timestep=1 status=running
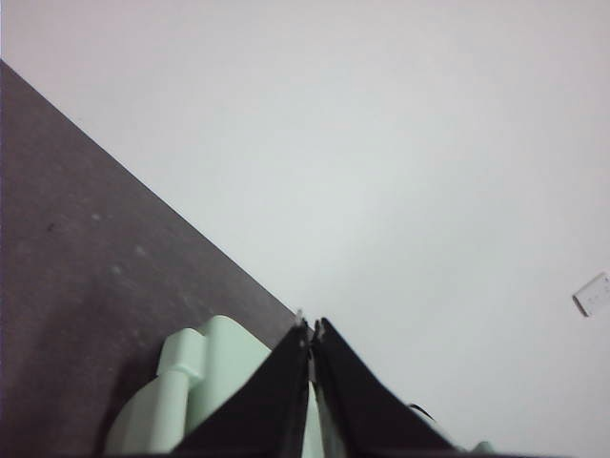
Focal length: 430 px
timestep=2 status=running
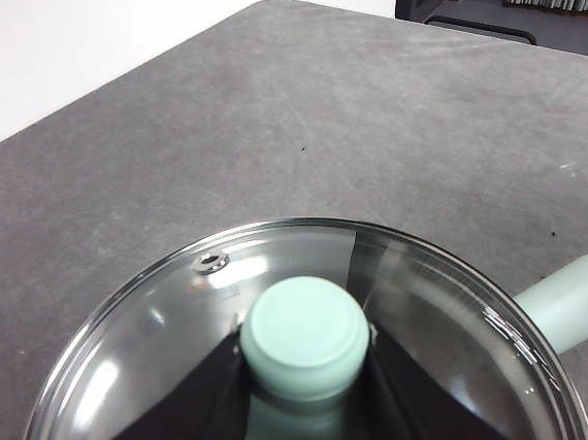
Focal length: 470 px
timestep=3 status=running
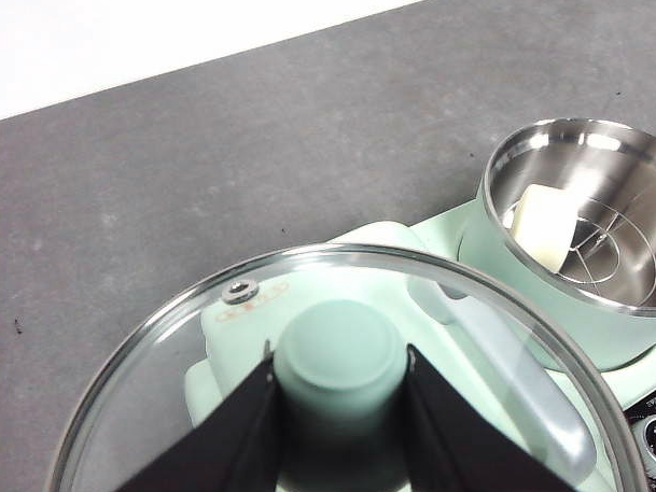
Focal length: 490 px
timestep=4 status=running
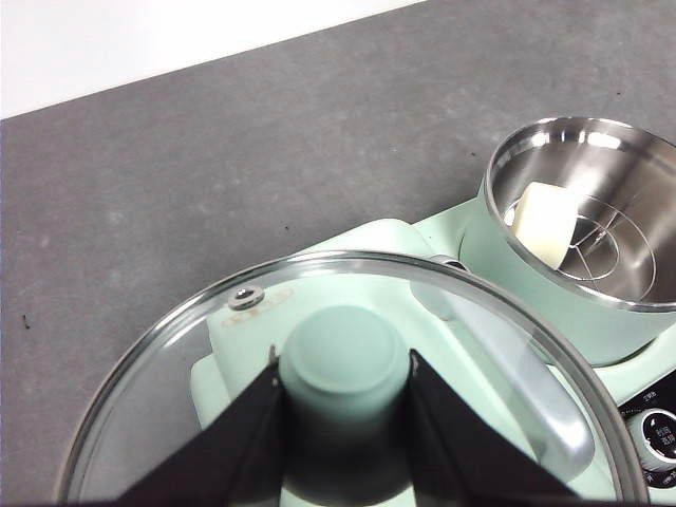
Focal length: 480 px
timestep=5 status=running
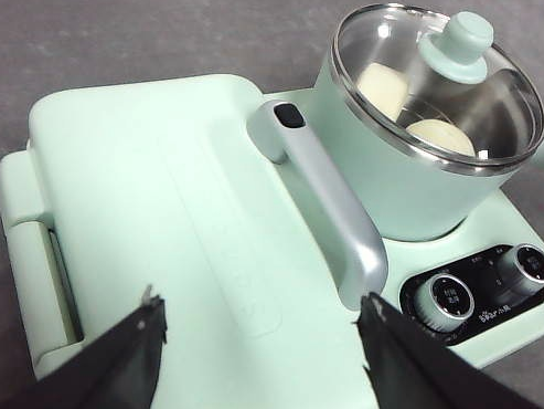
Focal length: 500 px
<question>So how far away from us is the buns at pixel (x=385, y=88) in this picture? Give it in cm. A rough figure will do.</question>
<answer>36cm</answer>
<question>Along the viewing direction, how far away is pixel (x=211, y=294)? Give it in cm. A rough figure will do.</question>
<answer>27cm</answer>
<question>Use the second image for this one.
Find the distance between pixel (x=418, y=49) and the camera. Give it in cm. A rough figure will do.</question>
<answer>64cm</answer>
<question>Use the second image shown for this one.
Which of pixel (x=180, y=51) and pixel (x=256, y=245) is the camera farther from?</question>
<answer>Pixel (x=180, y=51)</answer>
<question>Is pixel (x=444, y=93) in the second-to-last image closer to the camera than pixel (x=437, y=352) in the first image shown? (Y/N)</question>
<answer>Y</answer>
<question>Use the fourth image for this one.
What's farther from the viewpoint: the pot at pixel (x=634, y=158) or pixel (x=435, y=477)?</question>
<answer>The pot at pixel (x=634, y=158)</answer>
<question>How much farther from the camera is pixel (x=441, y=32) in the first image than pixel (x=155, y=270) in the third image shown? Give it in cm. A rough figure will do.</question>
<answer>26cm</answer>
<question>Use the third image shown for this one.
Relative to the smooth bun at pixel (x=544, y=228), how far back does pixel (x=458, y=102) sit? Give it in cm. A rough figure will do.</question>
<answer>26cm</answer>
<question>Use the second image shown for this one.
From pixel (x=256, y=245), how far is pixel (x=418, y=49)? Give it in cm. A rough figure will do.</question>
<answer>55cm</answer>
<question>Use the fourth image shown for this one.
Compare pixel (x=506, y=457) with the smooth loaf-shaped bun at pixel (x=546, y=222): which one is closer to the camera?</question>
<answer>Pixel (x=506, y=457)</answer>
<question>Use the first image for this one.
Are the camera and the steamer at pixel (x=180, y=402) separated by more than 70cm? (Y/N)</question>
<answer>N</answer>
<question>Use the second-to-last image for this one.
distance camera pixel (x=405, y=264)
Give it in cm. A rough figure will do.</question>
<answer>19cm</answer>
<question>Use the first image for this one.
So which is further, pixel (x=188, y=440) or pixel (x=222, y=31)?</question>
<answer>Pixel (x=222, y=31)</answer>
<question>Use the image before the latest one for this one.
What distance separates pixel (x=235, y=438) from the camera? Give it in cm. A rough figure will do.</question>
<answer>8cm</answer>
